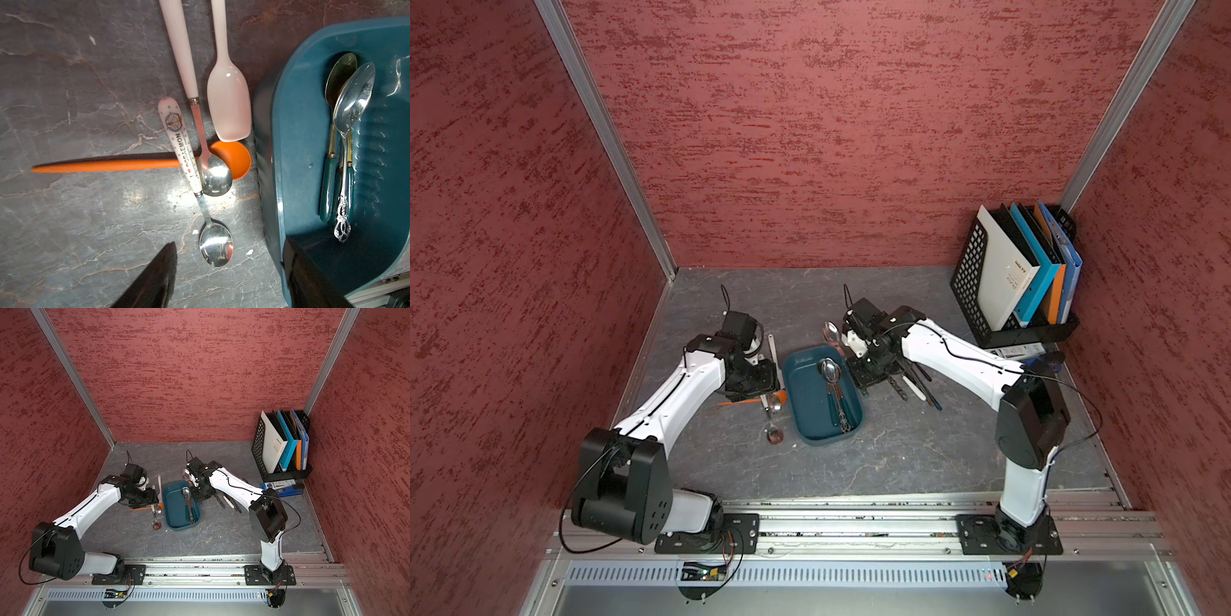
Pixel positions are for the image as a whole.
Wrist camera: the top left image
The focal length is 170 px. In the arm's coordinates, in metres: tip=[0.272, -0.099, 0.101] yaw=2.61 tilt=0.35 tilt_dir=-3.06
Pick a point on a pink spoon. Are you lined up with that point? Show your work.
Pink spoon: at (227, 106)
Spot straight below the gripper: (207, 186)
Offset right in the image ≈ 0.020 m
Offset up in the image ≈ 0.071 m
Image right, in the arm's axes = (cos(yaw), sin(yaw)) = (cos(2.61), sin(2.61)) = (-0.862, 0.507)
Image up, in the arm's axes = (-sin(yaw), cos(yaw)) = (-0.507, -0.862)
Move = offset right × image right + offset up × image up = 0.020 × (-0.862, 0.507) + 0.071 × (-0.507, -0.862) = (-0.053, -0.051) m
Target = tip + move = (0.272, -0.099) + (-0.053, -0.051) = (0.219, -0.150) m
Length of the move = √((-0.053)² + (-0.051)²) = 0.074 m
Lined up (within 0.02 m)? 0.074 ≥ 0.02, so no
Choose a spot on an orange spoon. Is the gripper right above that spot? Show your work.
Orange spoon: at (120, 165)
Spot straight below the gripper: (207, 186)
Offset right in the image ≈ -0.072 m
Offset up in the image ≈ 0.026 m
Image right, in the arm's axes = (cos(yaw), sin(yaw)) = (cos(2.61), sin(2.61)) = (-0.862, 0.507)
Image up, in the arm's axes = (-sin(yaw), cos(yaw)) = (-0.507, -0.862)
Move = offset right × image right + offset up × image up = -0.072 × (-0.862, 0.507) + 0.026 × (-0.507, -0.862) = (0.049, -0.059) m
Target = tip + move = (0.272, -0.099) + (0.049, -0.059) = (0.321, -0.158) m
Length of the move = √(0.049² + (-0.059)²) = 0.077 m
Lined up (within 0.02 m)? 0.077 ≥ 0.02, so no
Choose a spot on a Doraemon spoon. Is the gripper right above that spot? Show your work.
Doraemon spoon: at (181, 149)
Spot straight below the gripper: (207, 186)
Offset right in the image ≈ -0.022 m
Offset up in the image ≈ 0.039 m
Image right, in the arm's axes = (cos(yaw), sin(yaw)) = (cos(2.61), sin(2.61)) = (-0.862, 0.507)
Image up, in the arm's axes = (-sin(yaw), cos(yaw)) = (-0.507, -0.862)
Move = offset right × image right + offset up × image up = -0.022 × (-0.862, 0.507) + 0.039 × (-0.507, -0.862) = (-0.001, -0.045) m
Target = tip + move = (0.272, -0.099) + (-0.001, -0.045) = (0.271, -0.144) m
Length of the move = √((-0.001)² + (-0.045)²) = 0.045 m
Lined up (within 0.02 m)? 0.045 ≥ 0.02, so no
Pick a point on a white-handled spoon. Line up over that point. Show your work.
White-handled spoon: at (178, 48)
Spot straight below the gripper: (207, 186)
Offset right in the image ≈ -0.018 m
Offset up in the image ≈ 0.111 m
Image right, in the arm's axes = (cos(yaw), sin(yaw)) = (cos(2.61), sin(2.61)) = (-0.862, 0.507)
Image up, in the arm's axes = (-sin(yaw), cos(yaw)) = (-0.507, -0.862)
Move = offset right × image right + offset up × image up = -0.018 × (-0.862, 0.507) + 0.111 × (-0.507, -0.862) = (-0.041, -0.105) m
Target = tip + move = (0.272, -0.099) + (-0.041, -0.105) = (0.231, -0.204) m
Length of the move = √((-0.041)² + (-0.105)²) = 0.113 m
Already lined up (within 0.02 m)? 0.113 ≥ 0.02, so no
